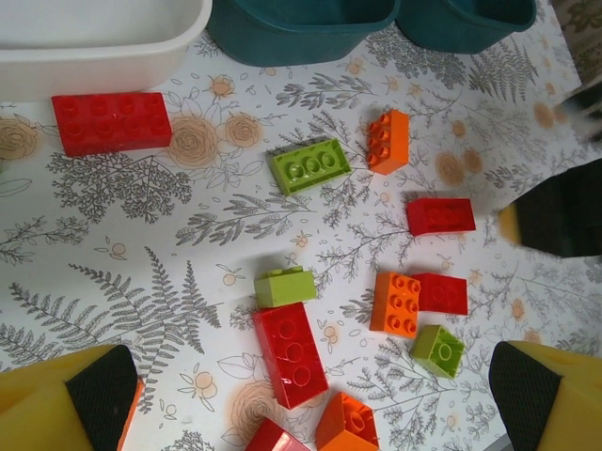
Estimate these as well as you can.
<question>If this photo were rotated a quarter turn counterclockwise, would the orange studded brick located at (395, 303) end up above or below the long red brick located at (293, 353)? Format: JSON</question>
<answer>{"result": "above"}</answer>
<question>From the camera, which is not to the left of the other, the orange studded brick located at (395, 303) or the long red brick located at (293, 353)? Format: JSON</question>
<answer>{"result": "the orange studded brick"}</answer>
